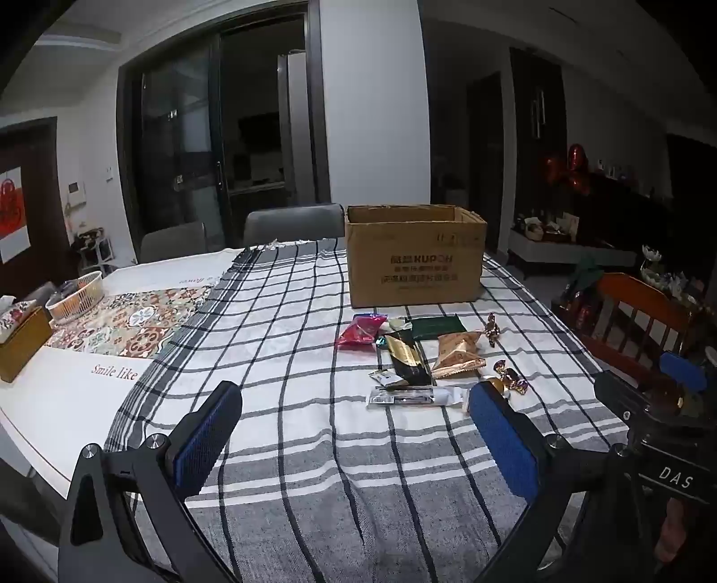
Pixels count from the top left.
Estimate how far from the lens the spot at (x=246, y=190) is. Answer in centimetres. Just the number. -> 305
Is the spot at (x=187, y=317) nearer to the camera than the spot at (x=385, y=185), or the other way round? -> spot at (x=187, y=317)
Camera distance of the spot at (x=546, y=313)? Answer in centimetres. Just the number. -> 42
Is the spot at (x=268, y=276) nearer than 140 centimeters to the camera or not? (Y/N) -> Y
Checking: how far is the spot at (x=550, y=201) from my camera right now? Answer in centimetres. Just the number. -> 212
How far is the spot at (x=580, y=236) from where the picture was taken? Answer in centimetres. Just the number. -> 206
